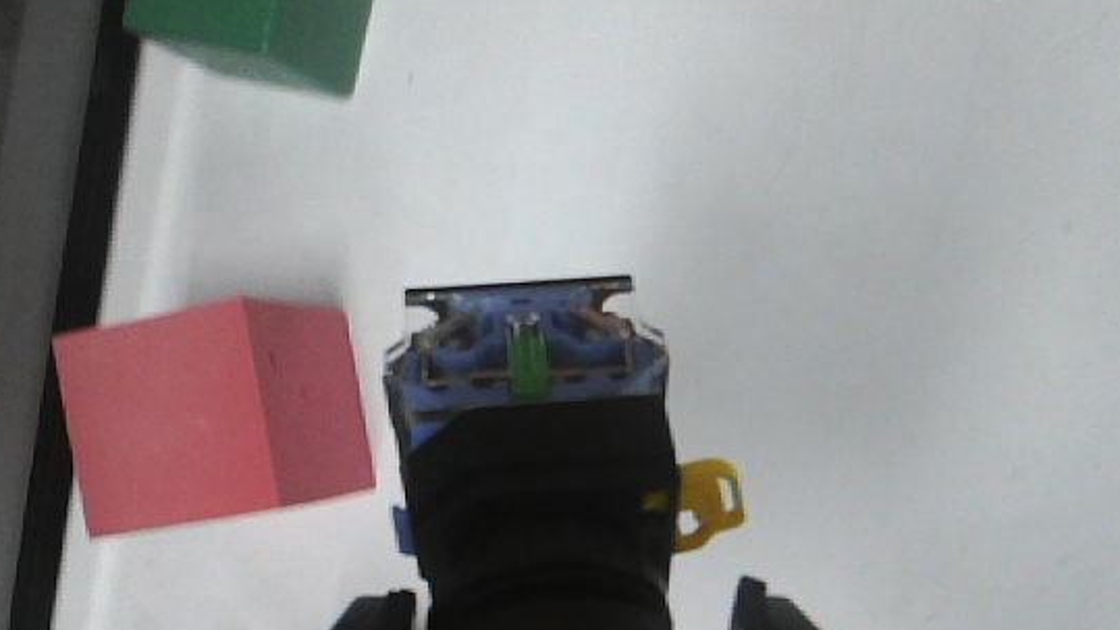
Along the image's vertical axis, the green cube @ [294, 32] is displaced from the pink cube @ [206, 410] in this direction: up.
To sit at the horizontal centre of the frame, the pink cube @ [206, 410] should move right.
